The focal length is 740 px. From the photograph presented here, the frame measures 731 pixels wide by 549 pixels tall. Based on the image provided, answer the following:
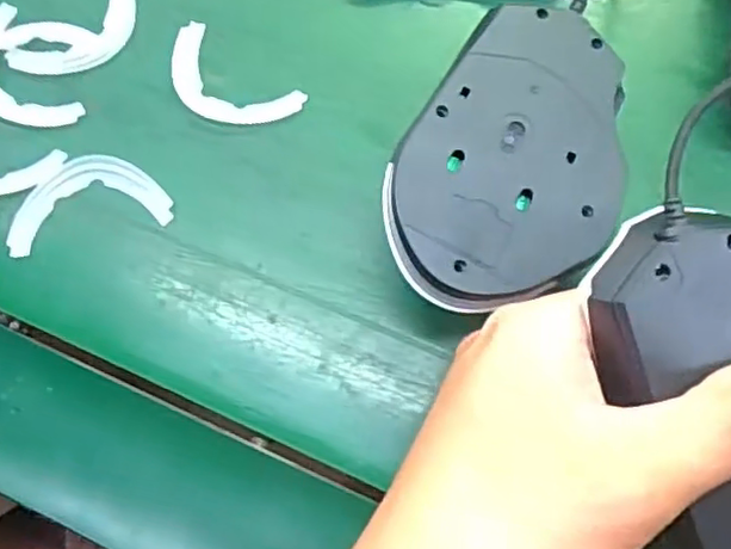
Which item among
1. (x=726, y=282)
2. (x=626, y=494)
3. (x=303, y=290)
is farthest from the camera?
(x=303, y=290)

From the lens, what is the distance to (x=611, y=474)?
18.5cm

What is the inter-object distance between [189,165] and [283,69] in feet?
0.193

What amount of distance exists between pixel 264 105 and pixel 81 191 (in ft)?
0.271

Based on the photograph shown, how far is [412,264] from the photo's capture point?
23.8cm

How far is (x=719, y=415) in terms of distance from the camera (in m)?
0.185

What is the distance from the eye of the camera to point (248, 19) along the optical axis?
0.323 m

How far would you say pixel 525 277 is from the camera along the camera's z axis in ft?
0.785

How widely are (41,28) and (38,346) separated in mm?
149

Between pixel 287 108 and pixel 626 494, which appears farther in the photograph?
pixel 287 108

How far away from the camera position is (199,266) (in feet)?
0.929

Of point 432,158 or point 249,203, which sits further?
point 249,203

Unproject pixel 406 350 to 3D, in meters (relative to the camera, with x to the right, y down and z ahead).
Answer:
(0.015, 0.028, 0.275)

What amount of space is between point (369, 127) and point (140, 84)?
0.101 m

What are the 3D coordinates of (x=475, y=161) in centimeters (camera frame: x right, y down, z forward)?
(3.7, -3.8, 24.9)

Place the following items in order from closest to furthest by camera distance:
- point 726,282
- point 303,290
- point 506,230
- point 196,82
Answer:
1. point 726,282
2. point 506,230
3. point 303,290
4. point 196,82

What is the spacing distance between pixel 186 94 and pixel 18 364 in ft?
0.418

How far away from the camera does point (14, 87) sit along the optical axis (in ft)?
1.022

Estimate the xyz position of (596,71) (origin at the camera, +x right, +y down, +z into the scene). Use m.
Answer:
(0.082, -0.072, 0.264)

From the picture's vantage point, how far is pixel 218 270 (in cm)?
28.3

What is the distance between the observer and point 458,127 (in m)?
0.250

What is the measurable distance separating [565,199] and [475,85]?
0.050 metres

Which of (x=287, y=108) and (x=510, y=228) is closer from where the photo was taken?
(x=510, y=228)
